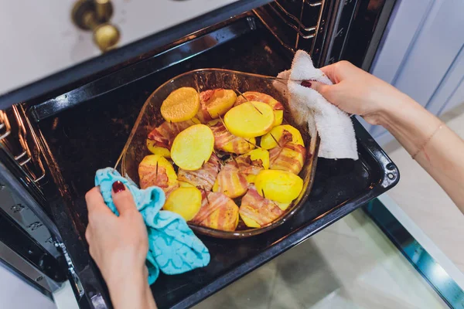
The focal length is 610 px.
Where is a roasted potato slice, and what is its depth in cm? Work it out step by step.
Pixel: (250, 120)
Edges: (225, 123), (274, 116)
Size in the image = sqrt((274 - 225)**2 + (123 - 116)**2) = 49 px
Actual size ~ 7.1 cm
Distance from the camera = focal length * actual size / size in the image = 610 * 7.1 / 49 = 88.4 cm
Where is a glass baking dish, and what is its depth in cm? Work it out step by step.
Pixel: (213, 83)
Edges: (143, 106), (313, 172)
Size in the image = sqrt((313 - 143)**2 + (172 - 106)**2) = 182 px
Actual size ~ 27.3 cm
Distance from the camera = focal length * actual size / size in the image = 610 * 27.3 / 182 = 91.5 cm
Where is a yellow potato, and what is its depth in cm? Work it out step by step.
Pixel: (278, 185)
Edges: (254, 181), (301, 189)
Size in the image = sqrt((301 - 254)**2 + (189 - 181)**2) = 48 px
Actual size ~ 6.6 cm
Distance from the camera = focal length * actual size / size in the image = 610 * 6.6 / 48 = 83.9 cm
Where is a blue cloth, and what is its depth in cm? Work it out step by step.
Pixel: (160, 228)
Edges: (106, 169), (194, 268)
Size in the image = sqrt((194 - 106)**2 + (268 - 169)**2) = 132 px
Actual size ~ 17.0 cm
Distance from the camera = focal length * actual size / size in the image = 610 * 17.0 / 132 = 78.6 cm
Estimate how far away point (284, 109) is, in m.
0.93
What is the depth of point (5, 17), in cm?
61.0
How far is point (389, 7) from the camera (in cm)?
86.5
